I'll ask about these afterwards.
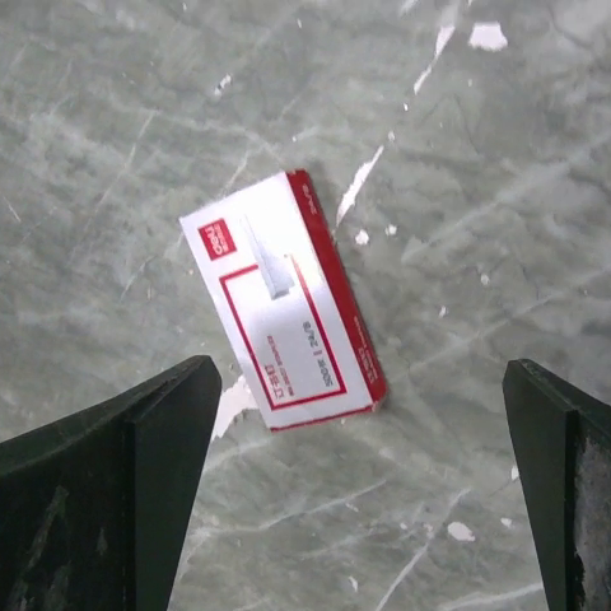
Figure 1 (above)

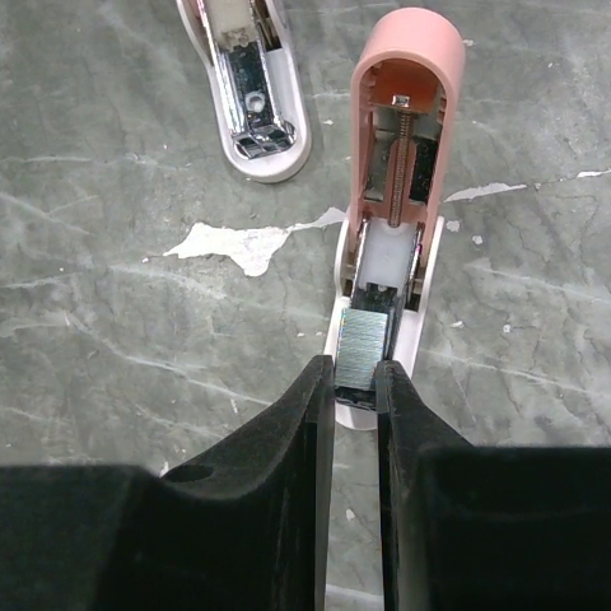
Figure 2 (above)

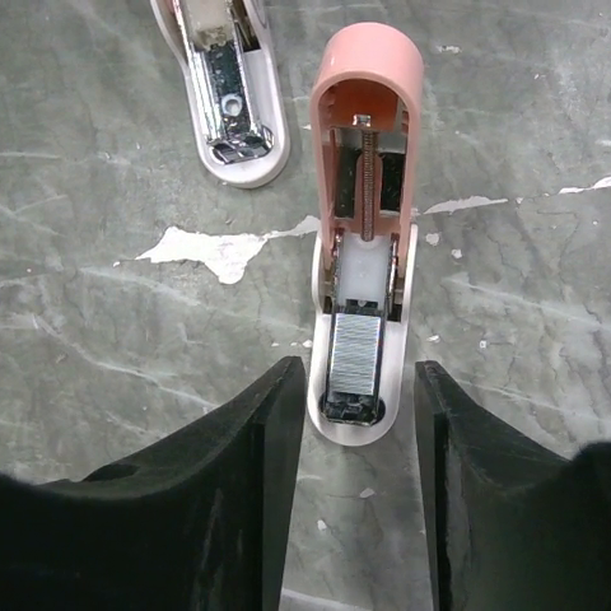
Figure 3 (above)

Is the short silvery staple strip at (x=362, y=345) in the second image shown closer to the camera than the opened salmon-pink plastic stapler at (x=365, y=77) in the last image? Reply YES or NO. NO.
